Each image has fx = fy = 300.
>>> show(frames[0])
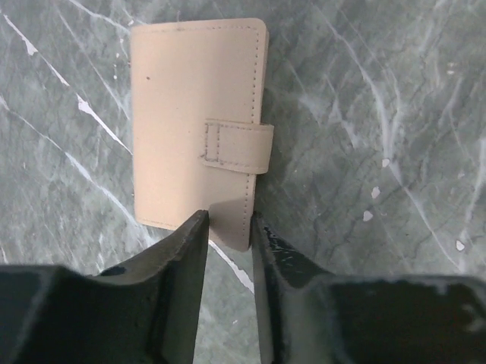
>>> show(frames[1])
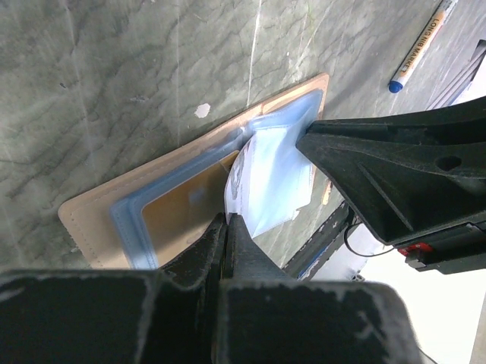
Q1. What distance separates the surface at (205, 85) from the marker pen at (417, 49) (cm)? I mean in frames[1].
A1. 22.5 cm

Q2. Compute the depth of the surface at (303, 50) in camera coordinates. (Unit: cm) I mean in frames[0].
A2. 13.5 cm

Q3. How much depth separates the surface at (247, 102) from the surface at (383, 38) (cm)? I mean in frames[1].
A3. 6.8 cm

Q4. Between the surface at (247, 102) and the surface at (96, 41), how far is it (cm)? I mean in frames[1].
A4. 7.4 cm

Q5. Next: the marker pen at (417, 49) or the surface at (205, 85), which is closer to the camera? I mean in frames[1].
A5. the surface at (205, 85)

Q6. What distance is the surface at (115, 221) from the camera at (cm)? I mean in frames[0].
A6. 20.1 cm

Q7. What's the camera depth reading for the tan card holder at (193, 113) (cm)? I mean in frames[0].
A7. 14.3 cm

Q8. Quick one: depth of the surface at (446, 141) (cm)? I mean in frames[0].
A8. 11.4 cm

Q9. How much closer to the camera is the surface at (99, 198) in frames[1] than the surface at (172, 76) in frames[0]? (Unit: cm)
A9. 3.4 cm

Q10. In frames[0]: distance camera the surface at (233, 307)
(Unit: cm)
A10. 16.6 cm

